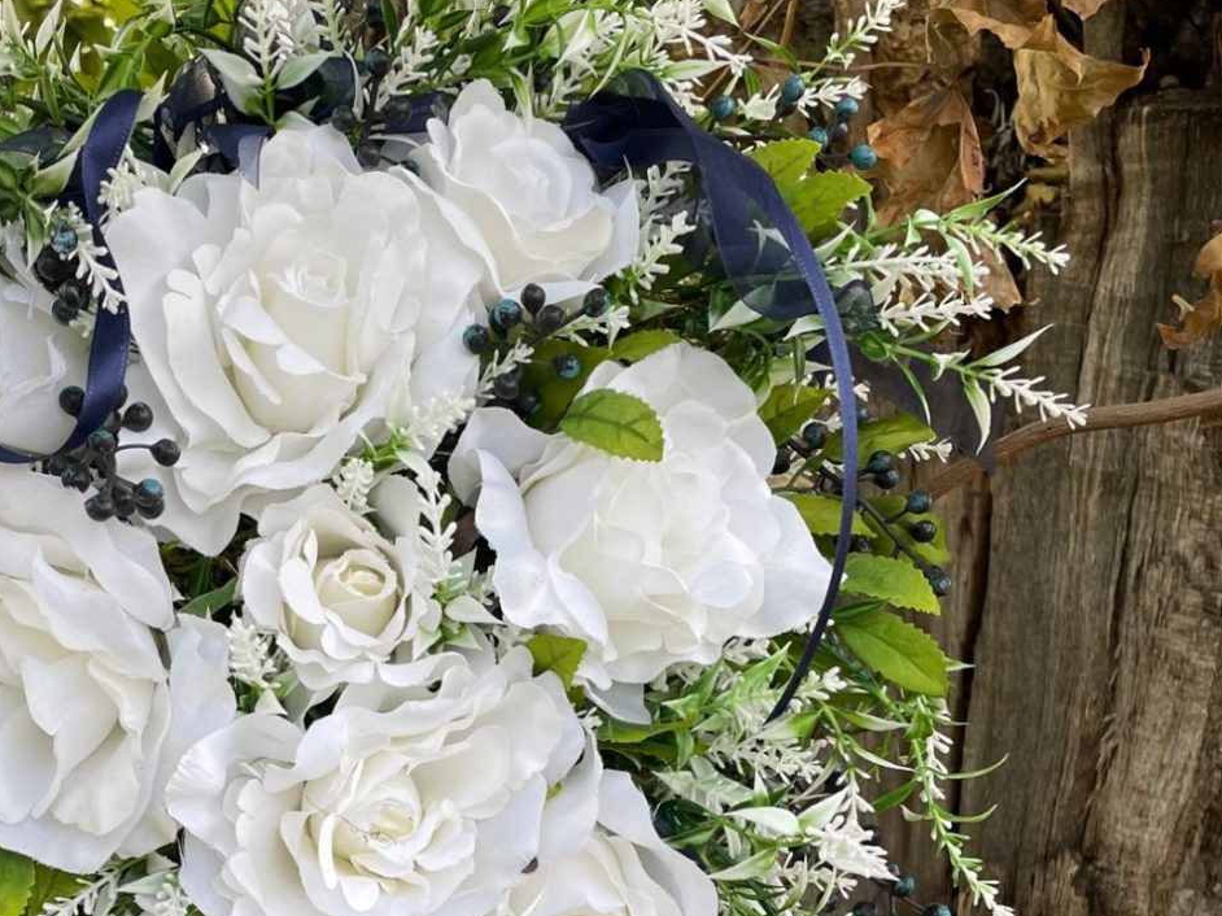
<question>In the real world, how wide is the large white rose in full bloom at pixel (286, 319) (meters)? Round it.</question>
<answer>0.12 metres</answer>
